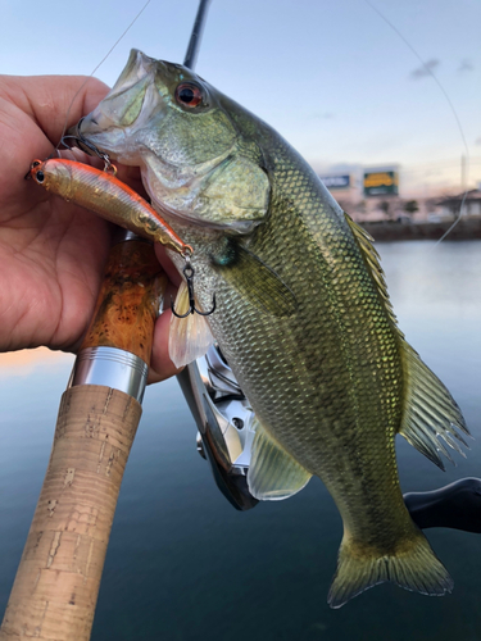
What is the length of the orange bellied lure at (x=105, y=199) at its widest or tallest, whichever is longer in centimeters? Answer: Approx. 6.2 cm
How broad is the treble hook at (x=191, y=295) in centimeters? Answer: Approx. 1.6 cm
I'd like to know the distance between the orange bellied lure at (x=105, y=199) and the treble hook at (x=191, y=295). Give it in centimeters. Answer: Approx. 4.4 cm
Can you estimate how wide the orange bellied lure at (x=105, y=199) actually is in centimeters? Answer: Approx. 1.4 cm
